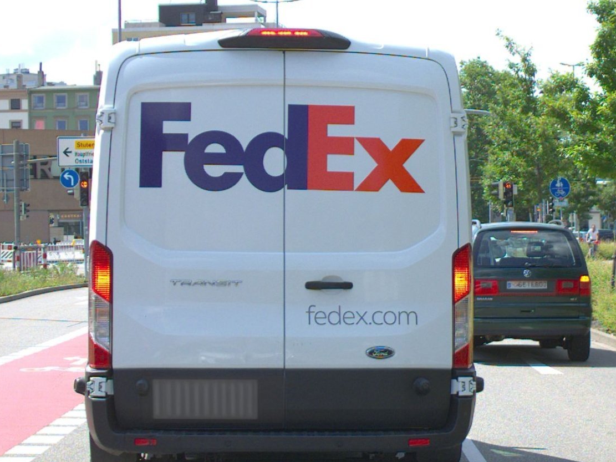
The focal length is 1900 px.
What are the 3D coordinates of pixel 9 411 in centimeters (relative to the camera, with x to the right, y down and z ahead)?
(-258, 155, 1653)

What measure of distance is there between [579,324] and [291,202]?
14115mm

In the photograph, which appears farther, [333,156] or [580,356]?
[580,356]

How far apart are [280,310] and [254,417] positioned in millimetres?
530

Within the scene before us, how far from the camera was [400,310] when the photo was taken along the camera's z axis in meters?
9.23

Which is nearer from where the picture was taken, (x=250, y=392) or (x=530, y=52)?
(x=250, y=392)

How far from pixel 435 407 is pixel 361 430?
0.38 metres

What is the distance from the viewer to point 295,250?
9.22 m

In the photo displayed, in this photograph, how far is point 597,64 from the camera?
31.3 m

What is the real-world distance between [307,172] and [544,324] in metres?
14.0

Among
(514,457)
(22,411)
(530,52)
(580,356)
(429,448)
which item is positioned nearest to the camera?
(429,448)

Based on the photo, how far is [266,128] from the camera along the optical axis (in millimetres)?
9245

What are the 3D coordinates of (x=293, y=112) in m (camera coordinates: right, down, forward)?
(-0.07, -0.57, 9.29)

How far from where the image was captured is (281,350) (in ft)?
30.2

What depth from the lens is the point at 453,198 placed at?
9.34 metres

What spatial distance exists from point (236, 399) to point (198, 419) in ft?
0.68

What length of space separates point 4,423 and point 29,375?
548cm

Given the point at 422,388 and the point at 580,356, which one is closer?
the point at 422,388

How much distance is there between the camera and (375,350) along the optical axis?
918cm

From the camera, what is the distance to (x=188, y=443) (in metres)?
9.10

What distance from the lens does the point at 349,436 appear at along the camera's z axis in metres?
9.17

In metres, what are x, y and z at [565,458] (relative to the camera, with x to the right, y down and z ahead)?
(1.78, 1.56, 13.09)

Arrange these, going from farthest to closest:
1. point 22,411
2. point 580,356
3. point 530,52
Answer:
point 530,52
point 580,356
point 22,411
